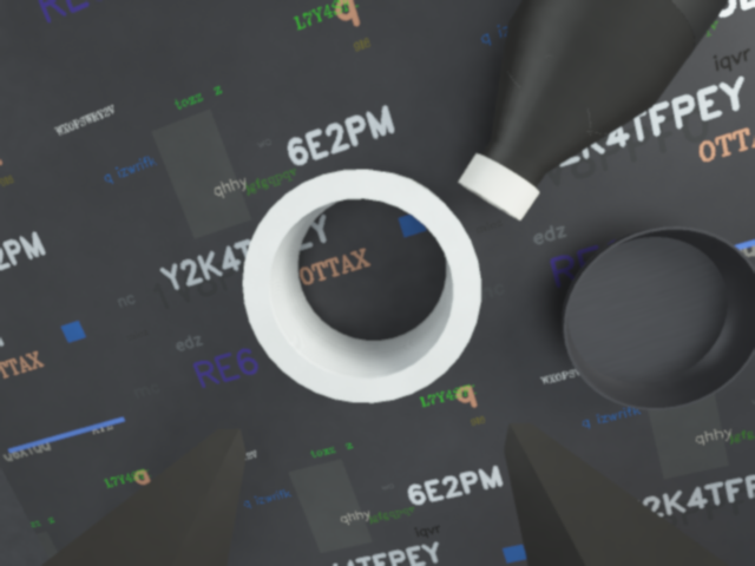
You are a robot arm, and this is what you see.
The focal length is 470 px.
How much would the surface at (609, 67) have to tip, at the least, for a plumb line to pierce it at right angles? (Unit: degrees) 27
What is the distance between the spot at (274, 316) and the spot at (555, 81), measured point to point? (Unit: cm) 13.8
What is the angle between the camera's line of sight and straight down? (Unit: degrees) 14
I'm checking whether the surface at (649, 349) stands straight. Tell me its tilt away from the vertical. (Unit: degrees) 90
